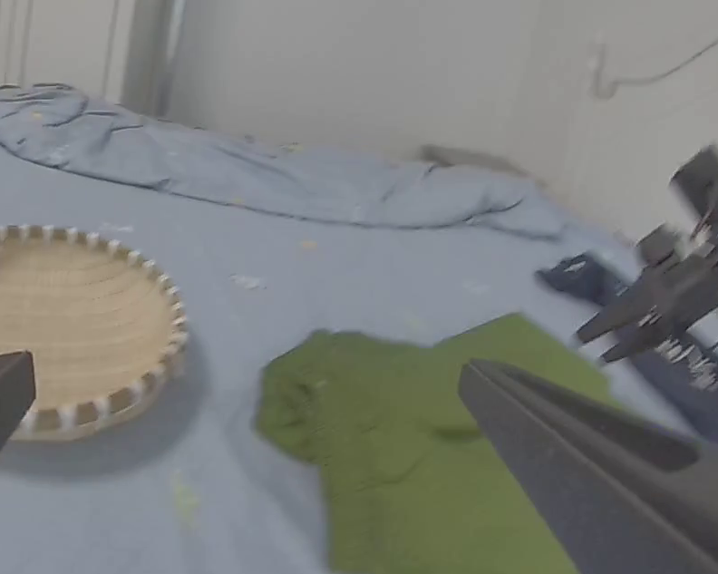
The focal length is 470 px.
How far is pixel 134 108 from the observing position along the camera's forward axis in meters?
1.397

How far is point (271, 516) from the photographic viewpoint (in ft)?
1.217

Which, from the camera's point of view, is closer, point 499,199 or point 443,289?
point 443,289

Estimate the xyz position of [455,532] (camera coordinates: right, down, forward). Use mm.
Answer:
(75, 184, 355)

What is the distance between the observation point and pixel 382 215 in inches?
39.05

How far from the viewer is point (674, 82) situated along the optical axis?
3.768 feet

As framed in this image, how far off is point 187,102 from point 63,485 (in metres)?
1.725

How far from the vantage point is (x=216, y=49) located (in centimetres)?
162.5

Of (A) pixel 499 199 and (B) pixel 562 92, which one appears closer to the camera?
(A) pixel 499 199

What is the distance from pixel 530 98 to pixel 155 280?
187.8 centimetres

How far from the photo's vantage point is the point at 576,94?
1.585 metres

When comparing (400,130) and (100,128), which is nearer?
(100,128)

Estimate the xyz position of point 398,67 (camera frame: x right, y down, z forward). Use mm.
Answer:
(193, -890, 1829)

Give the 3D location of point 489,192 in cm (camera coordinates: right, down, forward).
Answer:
(33.0, -22.2, 117.8)

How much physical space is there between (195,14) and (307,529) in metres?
1.790

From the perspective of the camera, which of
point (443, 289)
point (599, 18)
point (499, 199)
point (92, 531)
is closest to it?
point (92, 531)

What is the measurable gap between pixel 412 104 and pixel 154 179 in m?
1.390

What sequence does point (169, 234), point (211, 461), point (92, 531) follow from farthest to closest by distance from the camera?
point (169, 234) → point (211, 461) → point (92, 531)

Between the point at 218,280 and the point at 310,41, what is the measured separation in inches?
56.19

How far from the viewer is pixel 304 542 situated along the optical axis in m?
0.361

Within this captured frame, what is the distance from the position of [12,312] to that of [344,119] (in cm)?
167.7

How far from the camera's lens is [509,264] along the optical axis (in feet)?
3.250

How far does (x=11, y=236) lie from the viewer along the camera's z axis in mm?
424
